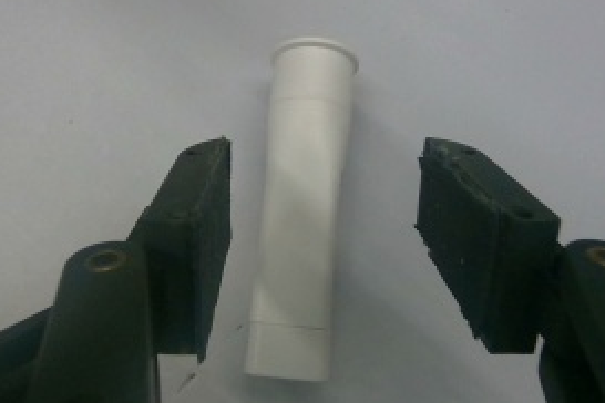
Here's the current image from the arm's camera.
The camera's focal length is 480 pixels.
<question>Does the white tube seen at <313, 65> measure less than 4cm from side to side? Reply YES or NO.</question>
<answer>YES</answer>
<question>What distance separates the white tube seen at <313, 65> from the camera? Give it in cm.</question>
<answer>Maybe 13.2cm.</answer>
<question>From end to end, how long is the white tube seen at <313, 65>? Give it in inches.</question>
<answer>Looks like 3.5in.</answer>
